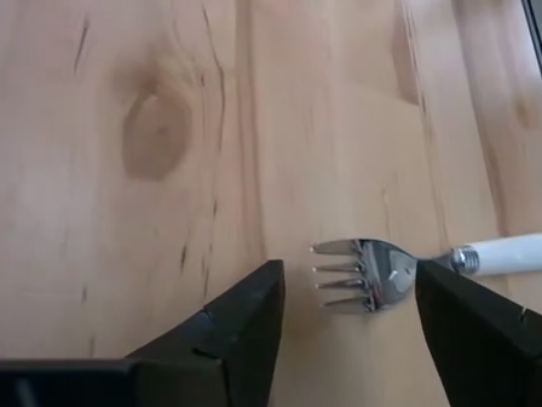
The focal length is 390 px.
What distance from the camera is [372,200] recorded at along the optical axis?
0.139 meters

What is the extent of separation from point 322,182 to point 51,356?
0.086 metres

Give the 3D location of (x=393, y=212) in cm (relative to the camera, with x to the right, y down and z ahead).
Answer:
(4.6, 0.3, 14.2)

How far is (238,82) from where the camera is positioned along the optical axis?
12.6 centimetres

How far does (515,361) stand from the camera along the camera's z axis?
58 mm

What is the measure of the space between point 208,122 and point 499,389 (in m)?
0.096

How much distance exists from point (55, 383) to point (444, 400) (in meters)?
0.132

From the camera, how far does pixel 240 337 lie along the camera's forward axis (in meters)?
0.064

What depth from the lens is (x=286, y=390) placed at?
0.104 m

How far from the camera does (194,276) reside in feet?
0.333

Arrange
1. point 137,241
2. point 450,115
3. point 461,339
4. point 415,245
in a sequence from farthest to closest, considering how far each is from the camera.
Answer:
point 450,115
point 415,245
point 137,241
point 461,339

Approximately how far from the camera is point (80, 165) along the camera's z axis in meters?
0.097

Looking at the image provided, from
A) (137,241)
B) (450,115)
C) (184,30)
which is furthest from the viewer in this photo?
(450,115)

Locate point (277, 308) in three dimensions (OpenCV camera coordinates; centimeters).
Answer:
(0.2, 2.5, 9.4)

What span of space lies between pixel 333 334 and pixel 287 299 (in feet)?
0.061

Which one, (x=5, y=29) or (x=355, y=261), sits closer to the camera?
(x=5, y=29)

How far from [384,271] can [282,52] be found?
0.275ft

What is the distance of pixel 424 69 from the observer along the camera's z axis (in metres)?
0.180

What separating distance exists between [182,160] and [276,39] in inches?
2.38

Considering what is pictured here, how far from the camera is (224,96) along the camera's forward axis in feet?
0.400

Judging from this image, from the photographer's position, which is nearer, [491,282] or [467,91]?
[491,282]

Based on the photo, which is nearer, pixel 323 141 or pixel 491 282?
pixel 323 141

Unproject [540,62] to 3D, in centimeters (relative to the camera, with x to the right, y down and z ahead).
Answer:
(19.0, -10.0, 25.6)
